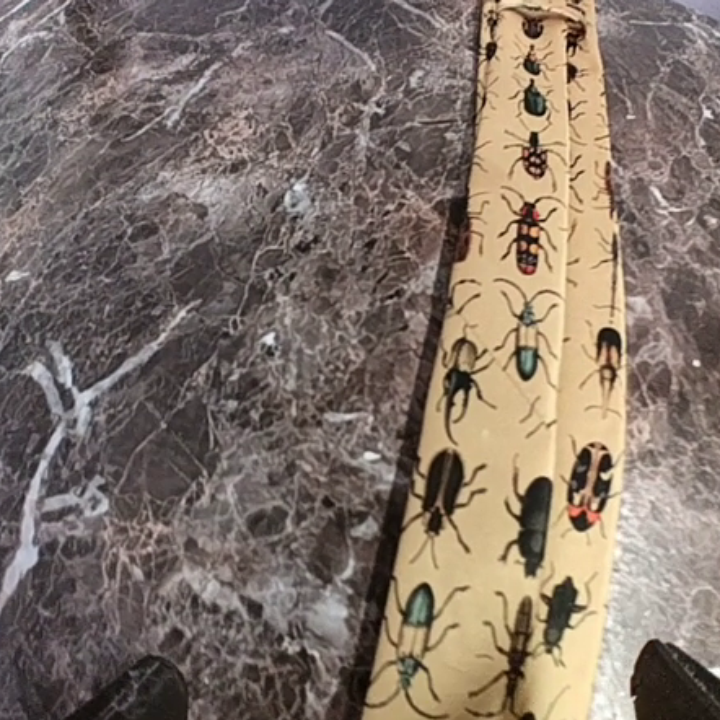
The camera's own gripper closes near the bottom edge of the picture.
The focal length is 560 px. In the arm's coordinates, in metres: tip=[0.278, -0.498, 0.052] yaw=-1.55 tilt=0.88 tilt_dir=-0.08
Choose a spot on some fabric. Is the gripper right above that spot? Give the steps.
Fabric: pixel (479, 696)
Where the gripper would land: (398, 681)
Offset right in the image ≈ 0.019 m
Offset up in the image ≈ -0.003 m
Image right, in the arm's axes = (cos(yaw), sin(yaw)) = (cos(-1.55), sin(-1.55)) = (0.021, -1.000)
Image up, in the arm's axes = (-sin(yaw), cos(yaw)) = (1.000, 0.021)
Move = offset right × image right + offset up × image up = 0.019 × (0.021, -1.000) + (-0.003) × (1.000, 0.021) = (-0.003, -0.019) m
New position = tip + move = (0.278, -0.498) + (-0.003, -0.019) = (0.275, -0.517) m
Distance to move = √((-0.003)² + (-0.019)²) = 0.019 m
Lined up (within 0.02 m)? 0.019 < 0.02, so yes
